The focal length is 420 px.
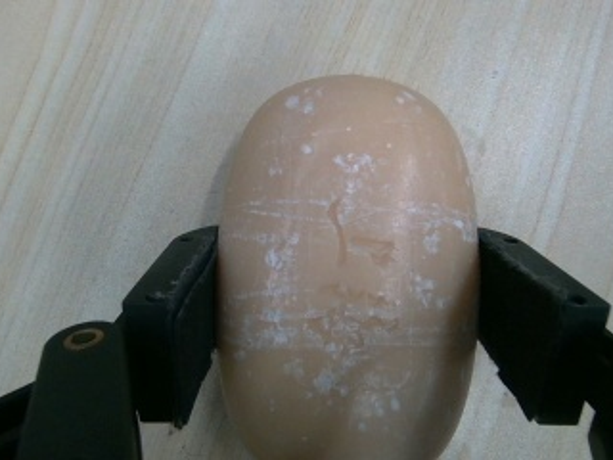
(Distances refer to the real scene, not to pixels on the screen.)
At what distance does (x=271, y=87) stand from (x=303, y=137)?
0.043m

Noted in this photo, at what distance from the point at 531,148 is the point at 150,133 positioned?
0.104 m

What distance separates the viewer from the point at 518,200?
0.113m

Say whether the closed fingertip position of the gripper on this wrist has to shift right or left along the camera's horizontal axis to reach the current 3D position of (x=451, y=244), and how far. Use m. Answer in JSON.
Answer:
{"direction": "right", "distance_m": 0.017}

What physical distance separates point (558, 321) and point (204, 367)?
63 millimetres

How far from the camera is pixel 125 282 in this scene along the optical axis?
4.32 inches

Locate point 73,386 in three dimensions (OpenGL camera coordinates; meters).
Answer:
(-0.031, -0.021, -0.055)

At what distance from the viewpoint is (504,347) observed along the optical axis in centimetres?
8.0

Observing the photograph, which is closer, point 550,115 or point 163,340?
point 163,340

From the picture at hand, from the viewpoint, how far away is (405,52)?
0.378 ft

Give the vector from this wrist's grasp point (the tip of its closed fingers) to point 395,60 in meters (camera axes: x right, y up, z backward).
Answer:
(0.015, 0.055, -0.002)

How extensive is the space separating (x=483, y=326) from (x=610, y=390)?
0.084ft

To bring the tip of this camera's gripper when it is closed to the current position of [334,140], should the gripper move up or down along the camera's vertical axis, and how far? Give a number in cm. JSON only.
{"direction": "up", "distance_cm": 2.4}

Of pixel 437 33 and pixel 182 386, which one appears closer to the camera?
pixel 182 386

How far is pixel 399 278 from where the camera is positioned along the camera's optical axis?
7.3 cm

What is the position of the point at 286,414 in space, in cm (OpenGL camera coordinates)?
(-0.3, -3.2, -7.2)

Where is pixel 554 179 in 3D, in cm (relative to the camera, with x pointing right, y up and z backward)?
(6.8, 1.4, -11.3)

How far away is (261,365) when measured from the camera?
0.073 meters

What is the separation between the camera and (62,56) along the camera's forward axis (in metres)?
0.114

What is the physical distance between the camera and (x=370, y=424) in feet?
0.232

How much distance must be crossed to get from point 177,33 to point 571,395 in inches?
4.88

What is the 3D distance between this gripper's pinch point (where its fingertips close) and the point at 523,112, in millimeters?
65

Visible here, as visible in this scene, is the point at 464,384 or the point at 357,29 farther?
the point at 357,29

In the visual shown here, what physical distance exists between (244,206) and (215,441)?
6.6 centimetres

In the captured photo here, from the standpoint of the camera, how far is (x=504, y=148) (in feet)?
0.373
